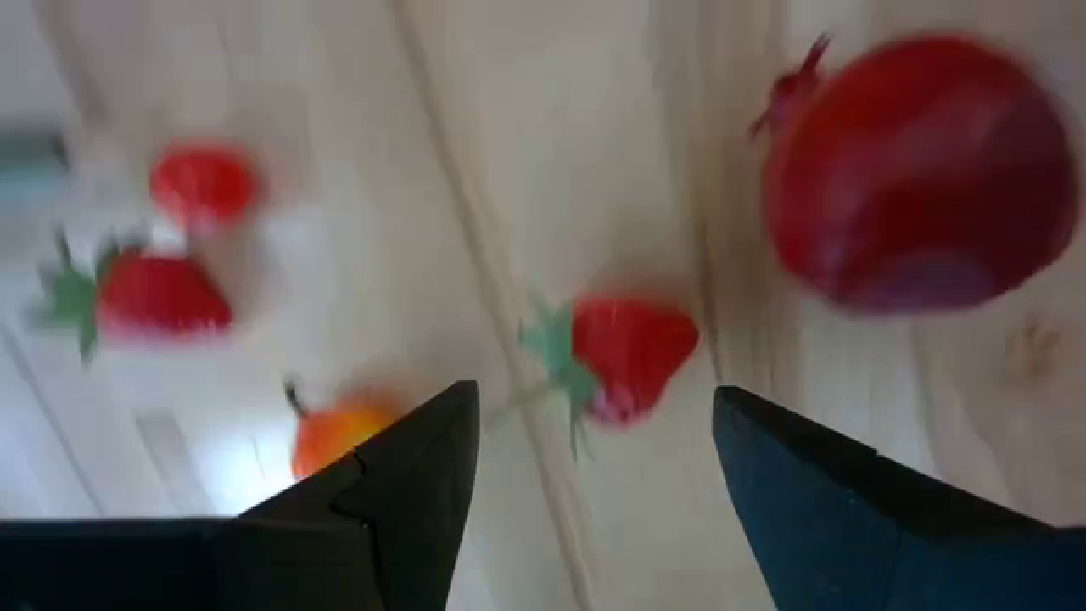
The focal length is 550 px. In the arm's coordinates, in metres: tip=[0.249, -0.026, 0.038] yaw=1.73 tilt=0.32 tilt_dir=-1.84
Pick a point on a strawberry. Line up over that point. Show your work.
Strawberry: pixel (148, 297)
Going straight down, the gripper lands at: (610, 383)
Offset right in the image ≈ -0.137 m
Offset up in the image ≈ 0.012 m
Image right, in the arm's axes = (cos(yaw), sin(yaw)) = (cos(1.73), sin(1.73)) = (-0.159, 0.987)
Image up, in the arm's axes = (-sin(yaw), cos(yaw)) = (-0.987, -0.159)
Move = offset right × image right + offset up × image up = -0.137 × (-0.159, 0.987) + 0.012 × (-0.987, -0.159) = (0.010, -0.137) m
Goal = tip + move = (0.249, -0.026) + (0.010, -0.137) = (0.259, -0.163) m
Length of the move = √(0.010² + (-0.137)²) = 0.137 m
Lined up already (within 0.02 m)? 0.137 ≥ 0.02, so no
